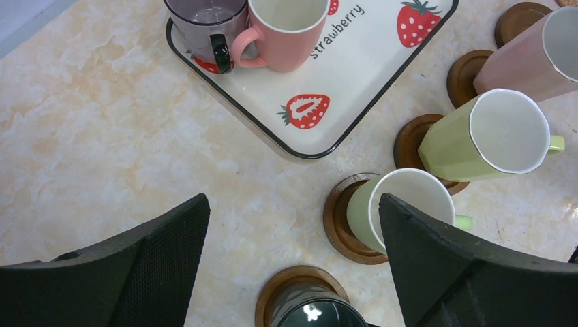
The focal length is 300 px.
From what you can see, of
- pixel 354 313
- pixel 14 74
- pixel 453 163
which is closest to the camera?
pixel 354 313

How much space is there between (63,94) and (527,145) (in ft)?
1.69

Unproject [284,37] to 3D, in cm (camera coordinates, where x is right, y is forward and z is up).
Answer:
(-0.9, 28.9, 12.4)

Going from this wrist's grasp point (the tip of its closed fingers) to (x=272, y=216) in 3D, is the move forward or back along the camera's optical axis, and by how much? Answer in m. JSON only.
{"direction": "forward", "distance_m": 0.204}

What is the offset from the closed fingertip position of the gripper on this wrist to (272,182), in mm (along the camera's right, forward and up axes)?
(-25, 211, -3)

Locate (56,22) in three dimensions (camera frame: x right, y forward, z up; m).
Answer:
(-0.298, 0.366, 0.177)

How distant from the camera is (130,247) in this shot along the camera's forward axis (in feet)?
0.26

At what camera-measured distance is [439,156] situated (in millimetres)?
322

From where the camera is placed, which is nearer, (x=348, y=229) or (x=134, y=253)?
(x=134, y=253)

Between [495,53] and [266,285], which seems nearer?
[266,285]

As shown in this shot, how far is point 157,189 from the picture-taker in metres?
0.34

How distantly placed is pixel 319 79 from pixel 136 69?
0.760 feet

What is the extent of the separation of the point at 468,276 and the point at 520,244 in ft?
1.32

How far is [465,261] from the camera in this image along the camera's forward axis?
7.5cm

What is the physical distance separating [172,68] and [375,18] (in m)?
0.29

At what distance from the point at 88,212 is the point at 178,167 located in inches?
4.32

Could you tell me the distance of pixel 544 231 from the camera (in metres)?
0.39

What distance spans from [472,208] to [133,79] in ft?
1.52

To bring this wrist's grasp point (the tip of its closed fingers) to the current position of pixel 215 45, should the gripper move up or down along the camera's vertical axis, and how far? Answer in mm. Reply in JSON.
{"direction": "up", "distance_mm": 139}

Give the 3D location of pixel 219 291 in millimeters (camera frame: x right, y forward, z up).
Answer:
(-85, 332, -145)

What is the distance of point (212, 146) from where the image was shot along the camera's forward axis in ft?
1.18

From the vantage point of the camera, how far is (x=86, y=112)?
1.150 ft

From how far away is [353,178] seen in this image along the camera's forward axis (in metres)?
0.36

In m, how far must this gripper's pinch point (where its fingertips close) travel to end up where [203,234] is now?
0.05

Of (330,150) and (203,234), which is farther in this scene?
(330,150)

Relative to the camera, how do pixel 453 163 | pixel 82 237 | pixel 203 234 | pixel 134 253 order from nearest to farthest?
pixel 134 253 < pixel 203 234 < pixel 453 163 < pixel 82 237

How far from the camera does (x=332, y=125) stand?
37.8 cm
